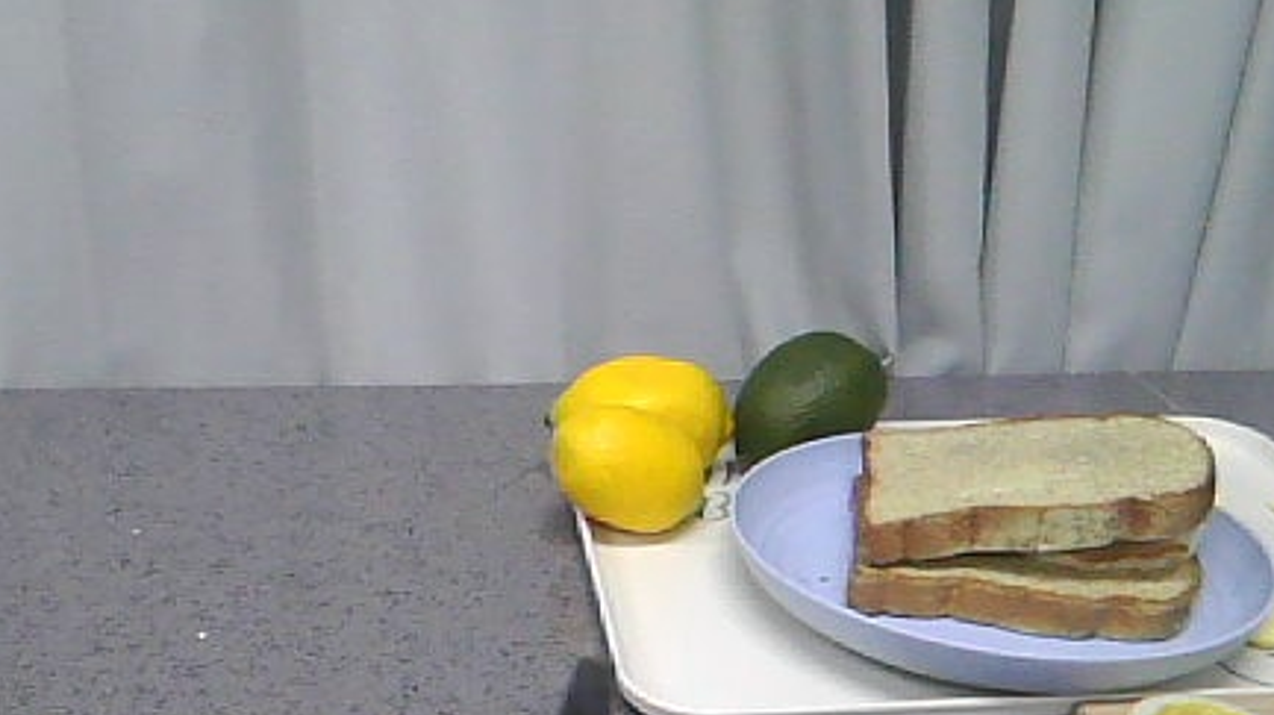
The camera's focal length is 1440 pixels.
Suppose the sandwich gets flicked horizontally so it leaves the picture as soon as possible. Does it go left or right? right
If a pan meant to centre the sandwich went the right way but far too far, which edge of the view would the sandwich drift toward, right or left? left
